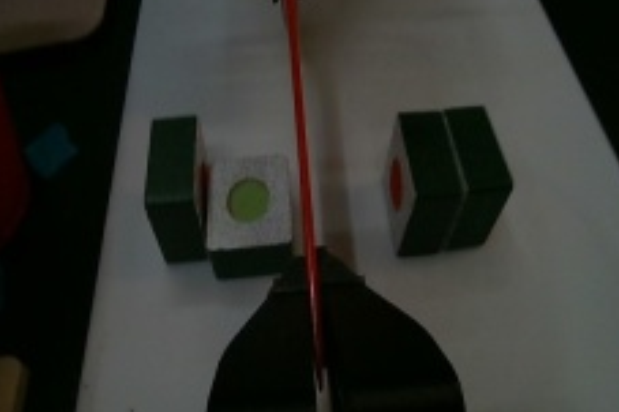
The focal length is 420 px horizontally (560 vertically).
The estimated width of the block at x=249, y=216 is 37 mm.
